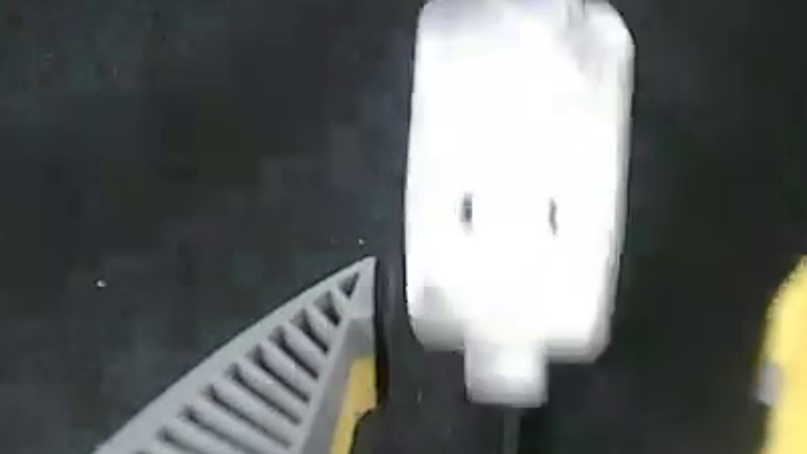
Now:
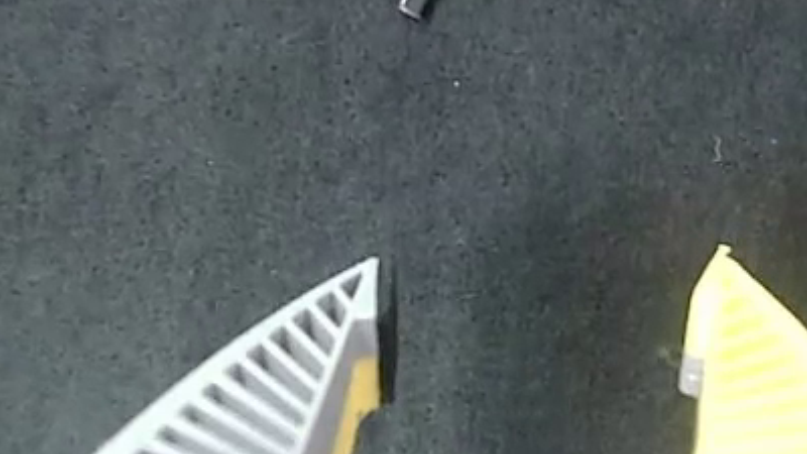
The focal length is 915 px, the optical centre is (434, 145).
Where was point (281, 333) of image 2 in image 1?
on the gripper
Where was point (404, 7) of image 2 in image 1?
out of view
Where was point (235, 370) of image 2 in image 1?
on the gripper
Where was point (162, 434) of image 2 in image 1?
on the gripper
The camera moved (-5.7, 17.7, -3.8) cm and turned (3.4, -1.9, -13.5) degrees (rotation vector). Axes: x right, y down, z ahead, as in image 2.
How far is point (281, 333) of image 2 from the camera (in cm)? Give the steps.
In image 1: it moves with the camera, so can't triangulate
Estimated depth ≈ 11.2 cm
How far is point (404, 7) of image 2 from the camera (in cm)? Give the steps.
In image 1: out of view, so can't triangulate
Estimated depth ≈ 16.6 cm
